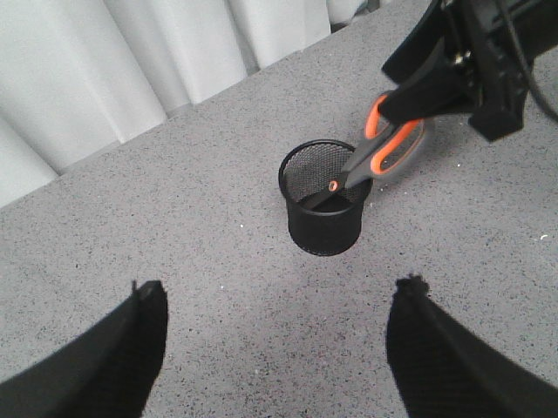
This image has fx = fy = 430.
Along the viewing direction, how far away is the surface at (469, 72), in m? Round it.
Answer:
0.25 meters
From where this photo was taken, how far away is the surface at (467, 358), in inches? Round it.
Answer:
3 inches
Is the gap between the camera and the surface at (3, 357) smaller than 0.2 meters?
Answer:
Nope
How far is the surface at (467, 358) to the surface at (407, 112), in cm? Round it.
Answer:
24 centimeters
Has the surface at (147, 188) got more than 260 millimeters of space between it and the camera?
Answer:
Yep
